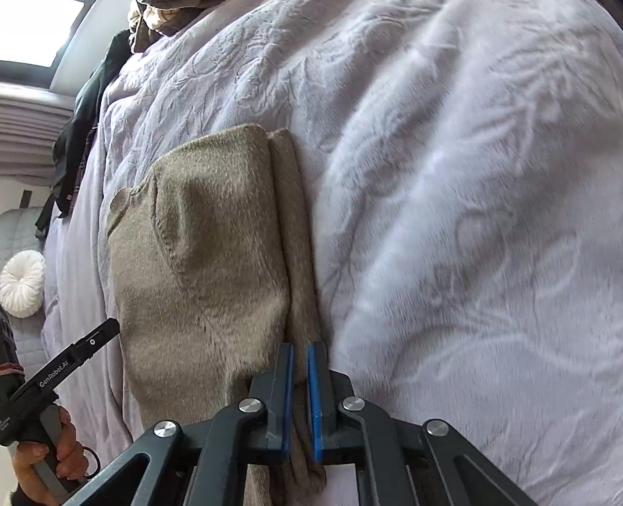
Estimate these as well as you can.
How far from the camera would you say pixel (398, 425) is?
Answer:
6.6 cm
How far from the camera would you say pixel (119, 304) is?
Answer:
20.8 cm
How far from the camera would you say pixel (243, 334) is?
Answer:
14.4 cm
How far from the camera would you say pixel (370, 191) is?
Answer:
12.9 cm
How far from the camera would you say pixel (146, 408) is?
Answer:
18.0 cm
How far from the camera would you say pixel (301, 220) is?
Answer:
15.1 cm
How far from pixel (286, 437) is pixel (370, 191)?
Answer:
11.1 cm
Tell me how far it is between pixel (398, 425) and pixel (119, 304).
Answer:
25.1 cm
